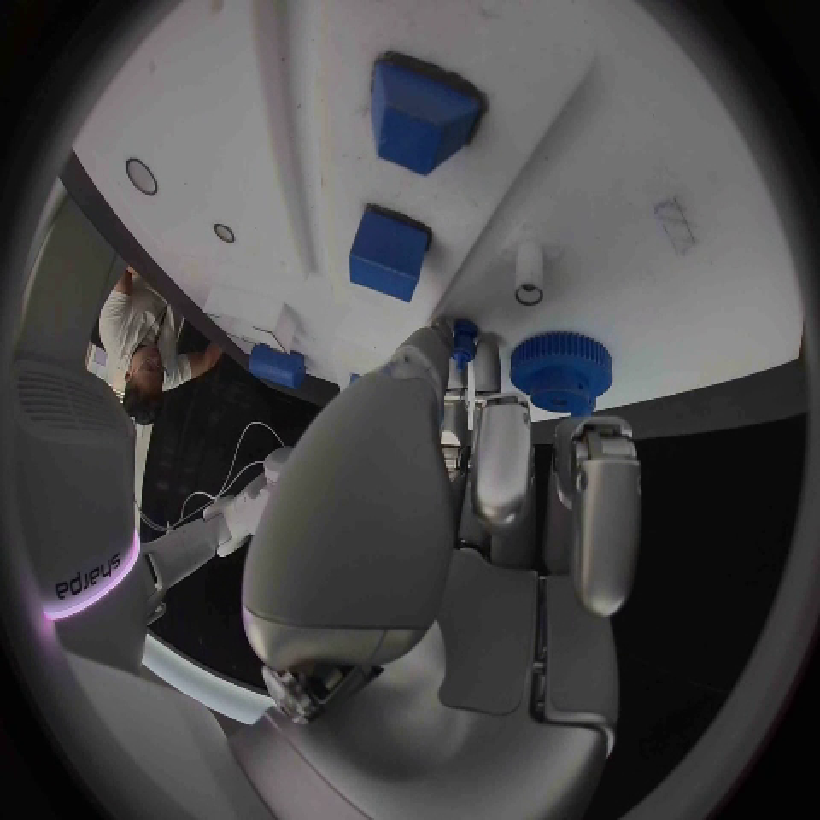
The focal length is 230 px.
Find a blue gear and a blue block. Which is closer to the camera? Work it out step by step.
Blue gear: pixel (559, 371), depth ≈ 10.4 cm
Blue block: pixel (388, 248), depth ≈ 6.0 cm
Comparison: 6.0 < 10.4
Closer: blue block
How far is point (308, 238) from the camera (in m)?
0.08
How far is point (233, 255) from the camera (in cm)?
8.8
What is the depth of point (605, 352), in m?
0.09
